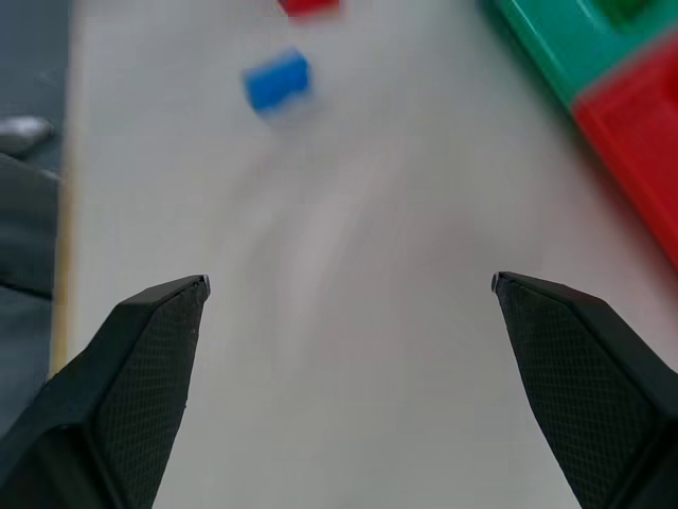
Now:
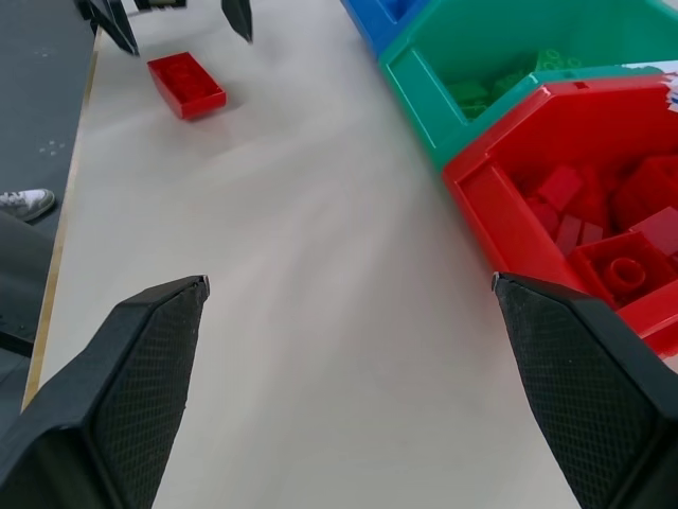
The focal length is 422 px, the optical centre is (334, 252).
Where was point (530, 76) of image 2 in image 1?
out of view
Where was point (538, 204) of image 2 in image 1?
out of view
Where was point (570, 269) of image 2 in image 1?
out of view
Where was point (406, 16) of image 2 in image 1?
out of view
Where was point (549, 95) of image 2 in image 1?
out of view
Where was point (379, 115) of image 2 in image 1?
[459, 24]
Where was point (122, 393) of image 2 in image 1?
on the gripper
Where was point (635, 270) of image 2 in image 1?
out of view
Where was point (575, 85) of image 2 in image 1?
out of view
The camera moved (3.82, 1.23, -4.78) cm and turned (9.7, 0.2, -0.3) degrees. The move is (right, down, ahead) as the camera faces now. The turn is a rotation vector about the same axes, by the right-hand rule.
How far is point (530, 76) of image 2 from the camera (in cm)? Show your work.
In image 1: out of view, so can't triangulate
Estimated depth ≈ 20.1 cm
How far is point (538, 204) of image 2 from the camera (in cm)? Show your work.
In image 1: out of view, so can't triangulate
Estimated depth ≈ 20.3 cm
